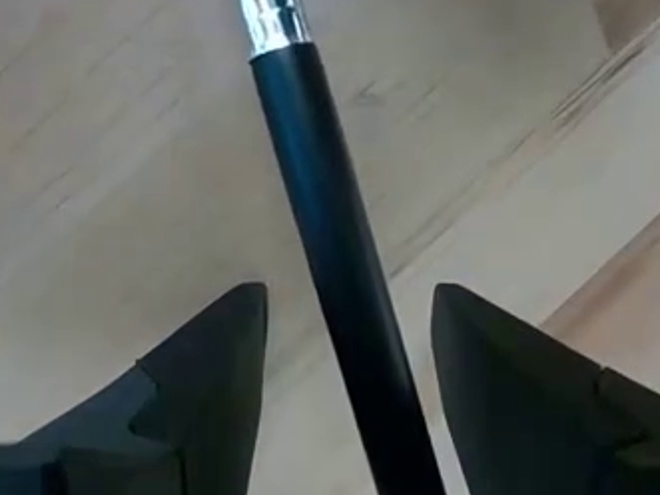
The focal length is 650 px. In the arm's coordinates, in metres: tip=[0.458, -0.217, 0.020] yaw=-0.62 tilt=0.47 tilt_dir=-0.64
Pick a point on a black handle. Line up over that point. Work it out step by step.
Black handle: pixel (326, 220)
Spot straight below the gripper: (341, 302)
Gap right in the picture ≈ -0.014 m
Gap up in the picture ≈ 0.025 m
Picture right, in the arm's axes = (cos(yaw), sin(yaw)) = (cos(-0.62), sin(-0.62)) = (0.814, -0.581)
Picture up, in the arm's axes = (-sin(yaw), cos(yaw)) = (0.581, 0.814)
Move = gap right × picture right + gap up × picture up = -0.014 × (0.814, -0.581) + 0.025 × (0.581, 0.814) = (0.003, 0.028) m
New position = tip + move = (0.458, -0.217) + (0.003, 0.028) = (0.461, -0.189) m
Length of the move = √(0.003² + 0.028²) = 0.028 m
Lined up already (within 0.02 m)? 0.028 ≥ 0.02, so no
